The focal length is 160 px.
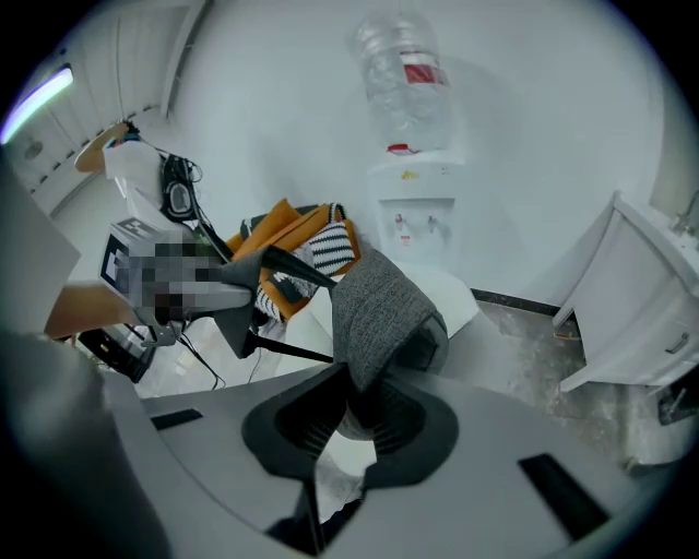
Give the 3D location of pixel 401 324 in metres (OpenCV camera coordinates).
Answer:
(0.027, 0.024, 0.086)

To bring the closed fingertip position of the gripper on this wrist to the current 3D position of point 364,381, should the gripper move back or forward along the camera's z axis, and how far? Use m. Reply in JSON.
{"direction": "back", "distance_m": 0.020}

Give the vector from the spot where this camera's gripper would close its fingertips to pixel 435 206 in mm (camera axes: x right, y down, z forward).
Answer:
(255, -276, 337)

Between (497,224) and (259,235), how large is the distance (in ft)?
3.779

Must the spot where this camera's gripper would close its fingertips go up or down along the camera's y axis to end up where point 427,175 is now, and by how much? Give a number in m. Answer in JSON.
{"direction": "up", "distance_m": 0.343}

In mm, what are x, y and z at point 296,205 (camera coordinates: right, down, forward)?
(-436, -582, 1177)

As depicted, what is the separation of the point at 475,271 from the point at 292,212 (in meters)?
1.064

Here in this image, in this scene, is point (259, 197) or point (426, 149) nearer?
point (426, 149)

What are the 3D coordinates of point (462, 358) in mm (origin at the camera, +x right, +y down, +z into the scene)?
(331, 235, 418)

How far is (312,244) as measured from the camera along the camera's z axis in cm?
81.0

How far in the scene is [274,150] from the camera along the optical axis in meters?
0.902

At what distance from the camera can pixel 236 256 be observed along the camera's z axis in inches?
31.48

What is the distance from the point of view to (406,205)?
48.7 cm

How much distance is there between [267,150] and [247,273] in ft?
4.225

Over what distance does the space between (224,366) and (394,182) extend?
5.301 feet

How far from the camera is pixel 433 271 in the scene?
0.533m

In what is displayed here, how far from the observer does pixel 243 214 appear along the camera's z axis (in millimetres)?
1691

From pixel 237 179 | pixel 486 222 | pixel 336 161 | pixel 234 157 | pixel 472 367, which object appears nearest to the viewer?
pixel 472 367

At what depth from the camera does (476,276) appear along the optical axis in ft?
2.640

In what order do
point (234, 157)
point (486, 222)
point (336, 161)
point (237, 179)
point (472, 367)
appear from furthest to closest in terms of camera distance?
point (237, 179)
point (234, 157)
point (336, 161)
point (486, 222)
point (472, 367)

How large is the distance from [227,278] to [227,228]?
8.925 ft

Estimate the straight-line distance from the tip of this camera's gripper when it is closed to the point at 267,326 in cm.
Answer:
127.8

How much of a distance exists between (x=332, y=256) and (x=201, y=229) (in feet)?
2.377

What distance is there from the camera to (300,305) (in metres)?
0.764

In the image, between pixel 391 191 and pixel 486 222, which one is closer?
pixel 391 191

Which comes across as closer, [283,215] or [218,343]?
[283,215]

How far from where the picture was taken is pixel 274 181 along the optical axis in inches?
43.73
